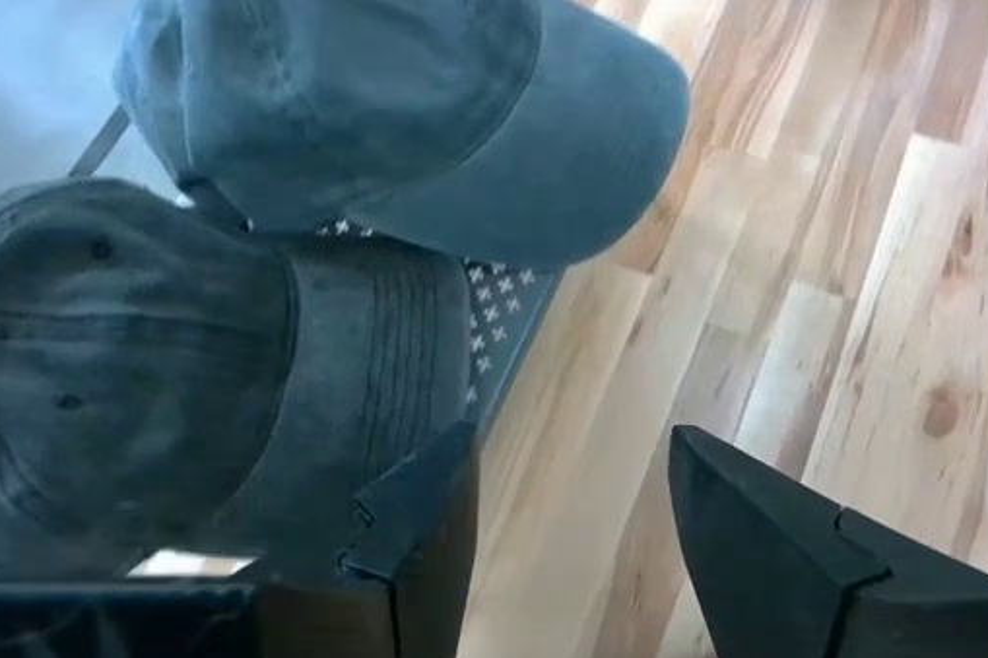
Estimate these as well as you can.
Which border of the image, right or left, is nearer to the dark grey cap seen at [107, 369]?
left
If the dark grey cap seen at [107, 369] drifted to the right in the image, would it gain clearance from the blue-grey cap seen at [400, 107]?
no
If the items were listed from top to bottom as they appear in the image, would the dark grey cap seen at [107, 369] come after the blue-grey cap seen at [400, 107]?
yes
